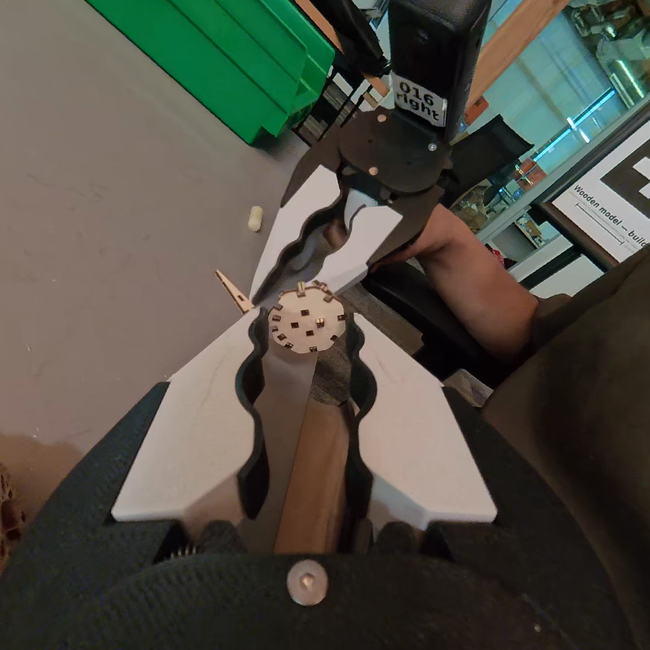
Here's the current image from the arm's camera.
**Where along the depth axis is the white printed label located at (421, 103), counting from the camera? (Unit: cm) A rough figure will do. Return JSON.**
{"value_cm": 22}

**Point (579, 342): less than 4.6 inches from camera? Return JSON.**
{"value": false}

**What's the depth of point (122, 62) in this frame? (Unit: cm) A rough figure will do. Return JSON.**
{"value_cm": 30}

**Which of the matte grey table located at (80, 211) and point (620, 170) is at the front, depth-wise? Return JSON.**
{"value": "matte grey table located at (80, 211)"}

